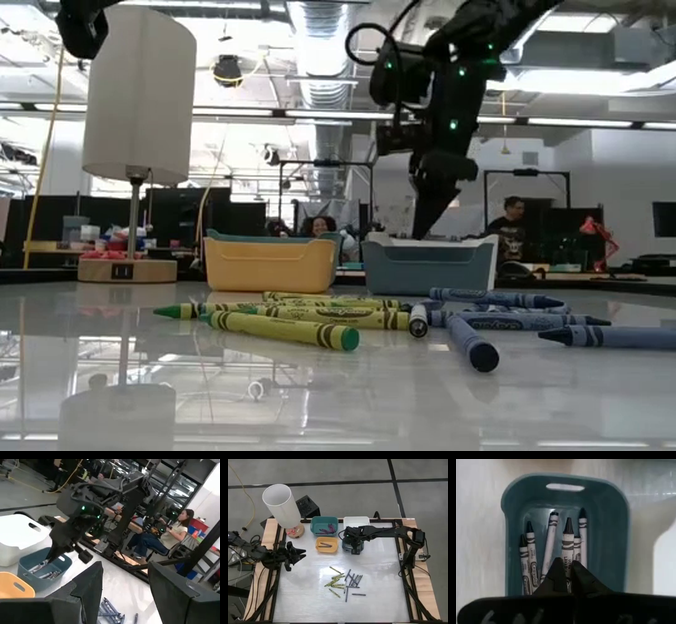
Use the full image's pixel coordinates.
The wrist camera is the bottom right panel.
[INFO] the slate-blue plastic bin at (610, 532) depth from viewpoint: 14.7 cm
[INFO] camera-to-spot at pixel (514, 579) distance: 13.7 cm
[INFO] the spot at pixel (624, 486) or the spot at pixel (458, 547) in front: the spot at pixel (458, 547)
